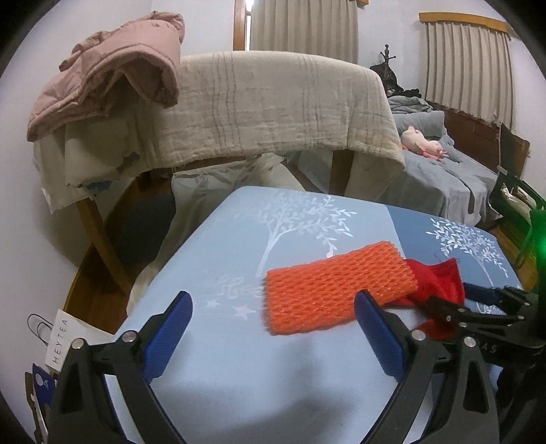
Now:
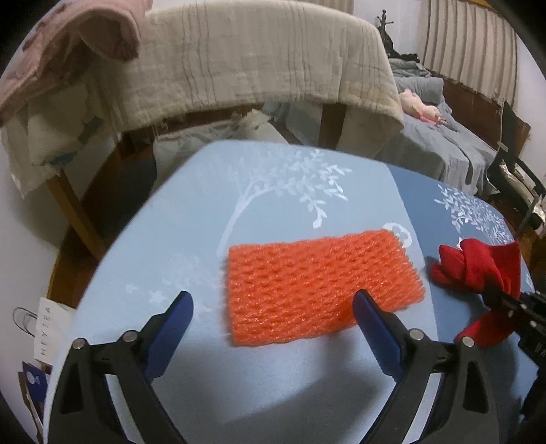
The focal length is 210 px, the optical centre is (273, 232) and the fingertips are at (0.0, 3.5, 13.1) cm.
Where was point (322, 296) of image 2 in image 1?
[333, 295]
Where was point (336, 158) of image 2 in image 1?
[344, 203]
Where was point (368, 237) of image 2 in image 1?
[367, 250]
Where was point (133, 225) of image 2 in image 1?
[182, 252]
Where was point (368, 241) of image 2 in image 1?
[368, 253]
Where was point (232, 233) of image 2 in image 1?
[267, 260]
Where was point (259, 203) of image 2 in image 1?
[286, 239]
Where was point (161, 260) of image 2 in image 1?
[213, 278]
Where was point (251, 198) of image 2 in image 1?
[279, 235]
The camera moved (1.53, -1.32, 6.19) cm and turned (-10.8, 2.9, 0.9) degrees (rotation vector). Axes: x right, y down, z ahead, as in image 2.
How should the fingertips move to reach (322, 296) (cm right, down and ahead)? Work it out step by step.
Match in image 1: (333, 295)
Lens distortion: too large to triangulate
Depth ≈ 11.2 cm
Right of the camera ≈ 2.8 cm
Down from the camera ≈ 3.6 cm
Offset = (right, down, depth) - fingertips = (2.8, 3.6, 11.2) - (0.0, 3.5, 13.1) = (2.8, 0.1, -1.9) cm
If I closed now, would that point be between the fingertips? maybe
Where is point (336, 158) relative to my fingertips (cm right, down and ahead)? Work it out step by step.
Match in image 1: (344, 203)
Lens distortion: small
With the camera's turn undone = (344, 203) rotated by (10.8, -2.9, -0.9) degrees = (334, 161)
Disparity in y = 161 - 158 = 3 px, too small to triangulate
Depth ≈ 26.0 cm
Right of the camera ≈ 8.5 cm
Down from the camera ≈ -10.0 cm
Offset = (right, down, depth) - fingertips = (8.5, -10.0, 26.0) - (0.0, 3.5, 13.1) = (8.5, -13.5, 12.9) cm
If I closed now, would that point be between the fingertips? no
